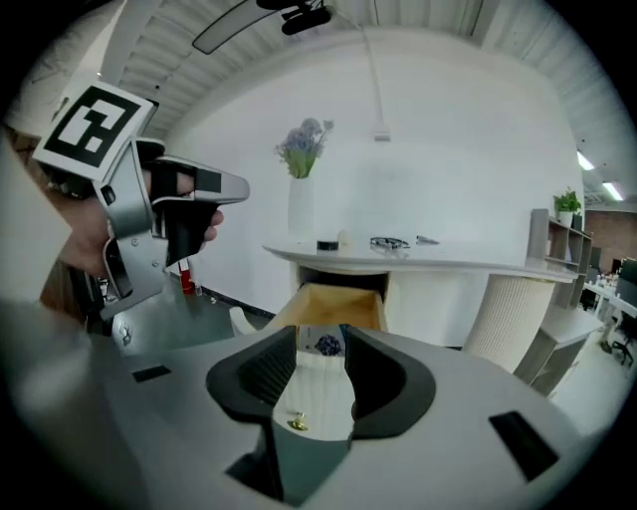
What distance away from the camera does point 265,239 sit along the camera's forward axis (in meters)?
1.063

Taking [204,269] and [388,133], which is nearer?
[388,133]

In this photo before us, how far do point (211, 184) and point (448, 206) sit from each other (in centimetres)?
95.7

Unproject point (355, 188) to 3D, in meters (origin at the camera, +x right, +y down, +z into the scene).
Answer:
(0.208, -0.352, 0.790)

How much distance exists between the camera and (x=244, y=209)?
109.0 centimetres

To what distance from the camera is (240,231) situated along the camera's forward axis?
3.742 feet

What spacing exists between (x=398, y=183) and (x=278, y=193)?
2.454 ft

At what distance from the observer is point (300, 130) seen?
1.028ft

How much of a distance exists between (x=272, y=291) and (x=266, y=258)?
10.40 inches

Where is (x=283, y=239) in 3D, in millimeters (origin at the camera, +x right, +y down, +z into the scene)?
(-242, -83, 1004)

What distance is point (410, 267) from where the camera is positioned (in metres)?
0.259

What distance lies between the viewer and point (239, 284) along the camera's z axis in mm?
1256

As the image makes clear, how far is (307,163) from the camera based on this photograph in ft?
1.147

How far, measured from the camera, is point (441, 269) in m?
0.253

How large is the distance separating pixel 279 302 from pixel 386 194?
41.25 inches

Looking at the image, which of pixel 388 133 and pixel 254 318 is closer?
pixel 388 133

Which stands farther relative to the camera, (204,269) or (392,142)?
(204,269)
